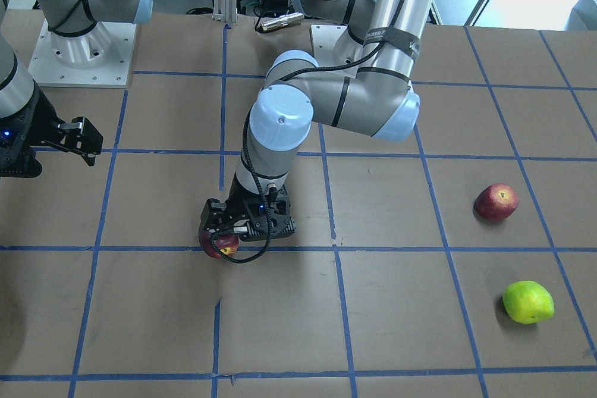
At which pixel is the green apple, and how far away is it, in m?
(526, 302), 0.758 m
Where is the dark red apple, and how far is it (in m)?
(226, 244), 0.795 m
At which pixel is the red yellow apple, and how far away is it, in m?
(496, 201), 0.869 m
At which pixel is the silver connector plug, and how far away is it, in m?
(284, 19), 1.183 m
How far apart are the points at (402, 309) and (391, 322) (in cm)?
3.4
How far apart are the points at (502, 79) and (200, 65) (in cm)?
82.7
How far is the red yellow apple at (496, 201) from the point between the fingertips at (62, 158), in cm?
84.0
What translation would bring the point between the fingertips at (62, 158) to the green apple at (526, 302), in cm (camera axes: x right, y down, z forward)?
79.2, 25.5, 12.4
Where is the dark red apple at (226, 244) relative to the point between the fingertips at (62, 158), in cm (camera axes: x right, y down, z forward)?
24.0, 15.4, 16.1
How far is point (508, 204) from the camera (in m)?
0.863
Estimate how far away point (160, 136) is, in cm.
98.4
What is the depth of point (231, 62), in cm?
111.4
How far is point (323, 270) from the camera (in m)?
0.838
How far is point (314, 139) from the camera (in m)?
1.000
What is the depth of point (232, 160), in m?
0.959
